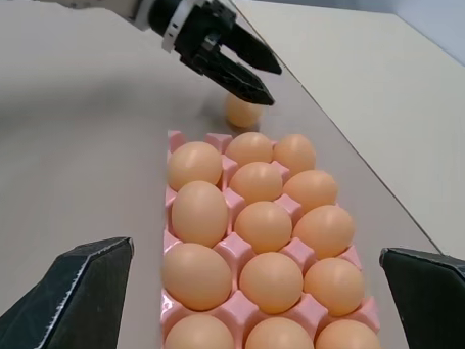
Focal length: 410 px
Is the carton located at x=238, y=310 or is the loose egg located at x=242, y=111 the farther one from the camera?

The loose egg is further away.

